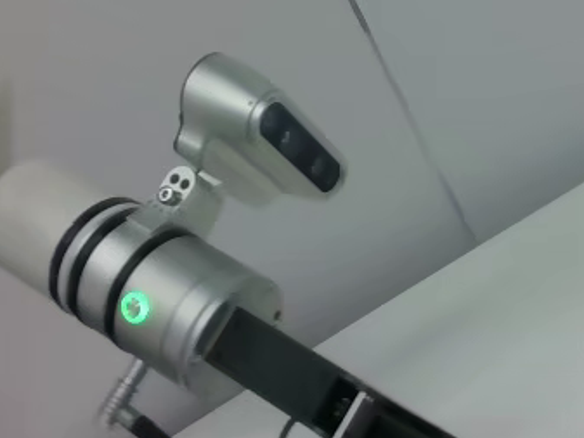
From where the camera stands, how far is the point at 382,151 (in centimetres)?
91.3

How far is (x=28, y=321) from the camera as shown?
86.5 centimetres

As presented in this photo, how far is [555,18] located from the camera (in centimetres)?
91.0

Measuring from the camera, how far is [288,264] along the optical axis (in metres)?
0.924

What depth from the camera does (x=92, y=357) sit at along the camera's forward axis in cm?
89.0

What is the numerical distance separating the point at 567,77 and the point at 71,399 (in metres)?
0.508

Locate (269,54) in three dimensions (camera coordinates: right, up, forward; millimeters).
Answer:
(-19, 136, 872)

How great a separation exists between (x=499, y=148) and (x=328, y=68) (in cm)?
17.6

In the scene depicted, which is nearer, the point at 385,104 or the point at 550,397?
the point at 550,397

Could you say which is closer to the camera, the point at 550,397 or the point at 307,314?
the point at 550,397

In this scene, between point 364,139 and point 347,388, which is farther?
point 364,139

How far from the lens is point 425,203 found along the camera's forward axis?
0.933 metres

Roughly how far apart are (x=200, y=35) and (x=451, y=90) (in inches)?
8.76

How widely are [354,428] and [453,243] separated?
53.8 centimetres

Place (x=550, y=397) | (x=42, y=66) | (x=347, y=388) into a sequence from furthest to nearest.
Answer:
1. (x=42, y=66)
2. (x=550, y=397)
3. (x=347, y=388)

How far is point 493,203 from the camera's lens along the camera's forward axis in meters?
0.945

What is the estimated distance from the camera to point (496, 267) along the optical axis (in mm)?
825

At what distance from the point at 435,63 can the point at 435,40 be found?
19mm

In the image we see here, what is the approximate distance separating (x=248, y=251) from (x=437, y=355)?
0.234 m

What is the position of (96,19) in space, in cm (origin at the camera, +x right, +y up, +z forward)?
(-15.1, 15.5, 83.7)

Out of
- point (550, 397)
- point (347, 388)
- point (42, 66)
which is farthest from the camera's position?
point (42, 66)

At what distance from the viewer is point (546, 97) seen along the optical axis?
3.043 feet

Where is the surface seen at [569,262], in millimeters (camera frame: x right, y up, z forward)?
(204, -32, 759)
